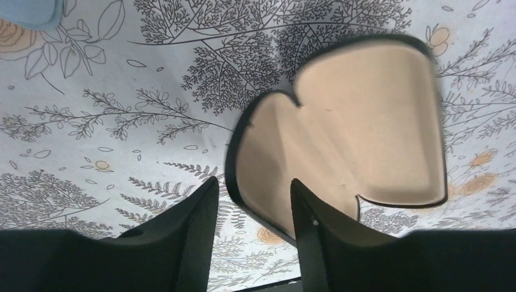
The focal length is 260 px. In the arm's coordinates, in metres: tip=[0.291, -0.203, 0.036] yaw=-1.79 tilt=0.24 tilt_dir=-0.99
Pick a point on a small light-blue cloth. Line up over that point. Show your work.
Small light-blue cloth: pixel (36, 14)
Where the gripper would land: (255, 181)
Offset right in the picture ~ -0.088 m
Offset up in the picture ~ 0.083 m
Picture right, in the arm's axes = (cos(yaw), sin(yaw)) = (cos(-1.79), sin(-1.79)) = (-0.217, -0.976)
Picture up, in the arm's axes = (-sin(yaw), cos(yaw)) = (0.976, -0.217)
Move = offset right * picture right + offset up * picture up = -0.088 * (-0.217, -0.976) + 0.083 * (0.976, -0.217) = (0.100, 0.068) m
New position = tip + move = (0.291, -0.203) + (0.100, 0.068) = (0.391, -0.135) m
Length of the move = sqrt(0.100**2 + 0.068**2) = 0.121 m
Lined up before the move (within 0.02 m)? 0.121 >= 0.02, so no
